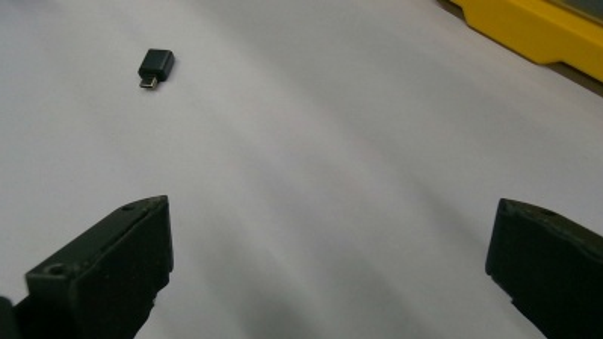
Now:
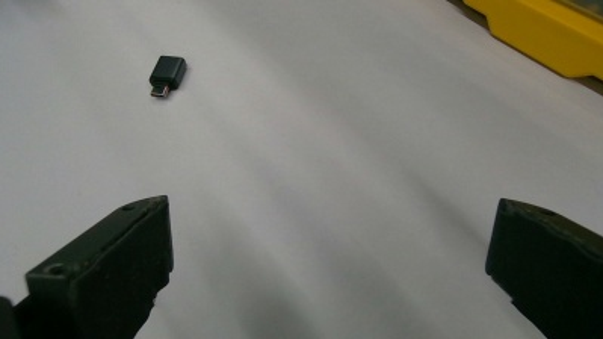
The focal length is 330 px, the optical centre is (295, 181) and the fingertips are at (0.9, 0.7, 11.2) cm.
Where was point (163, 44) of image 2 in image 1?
[151, 38]
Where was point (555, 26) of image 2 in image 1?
[524, 14]
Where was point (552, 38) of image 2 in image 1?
[522, 26]
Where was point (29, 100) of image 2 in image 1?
[22, 94]
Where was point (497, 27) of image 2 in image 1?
[472, 18]
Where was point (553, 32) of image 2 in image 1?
[523, 20]
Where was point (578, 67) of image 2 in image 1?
[547, 53]
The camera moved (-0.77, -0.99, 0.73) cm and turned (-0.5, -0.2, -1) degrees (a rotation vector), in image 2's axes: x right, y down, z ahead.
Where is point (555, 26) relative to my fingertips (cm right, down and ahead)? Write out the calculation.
Same point in image 1: (524, 14)
Lens distortion: small
With the camera's turn undone = (524, 14) rotated by (0.5, 0.2, 1) degrees = (530, 14)
Disparity in x = 530 − 555 = -25 px
Pixels from centre = 530 − 295 = 235 px
Depth = (focal length × move right − pixels from centre × move ahead) / disparity = (330 × (-0.77) − 235 × 0.73) / (-25) = (-254.1 − 171.55) / (-25) = -425.65 / (-25) = 17.0 cm
Right of the camera ≈ 13.5 cm
Down from the camera ≈ -8.1 cm
Offset = (right, down, depth) − fingertips = (13.5, -8.1, 17.0) − (0.9, 0.7, 11.2) = (12.6, -8.8, 5.8) cm
Between the fingers? no
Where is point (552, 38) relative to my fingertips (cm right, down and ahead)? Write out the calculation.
Same point in image 1: (522, 26)
Lens distortion: small
With the camera's turn undone = (522, 26) rotated by (0.5, 0.2, 1) degrees = (527, 26)
Disparity in x = 527 − 552 = -25 px
Pixels from centre = 527 − 295 = 232 px
Depth = (focal length × move right − pixels from centre × move ahead) / disparity = (330 × (-0.77) − 232 × 0.73) / (-25) = (-254.1 − 169.36) / (-25) = -423.46 / (-25) = 16.9 cm
Right of the camera ≈ 13.3 cm
Down from the camera ≈ -7.4 cm
Offset = (right, down, depth) − fingertips = (13.3, -7.4, 16.9) − (0.9, 0.7, 11.2) = (12.4, -8.1, 5.7) cm
Between the fingers? no
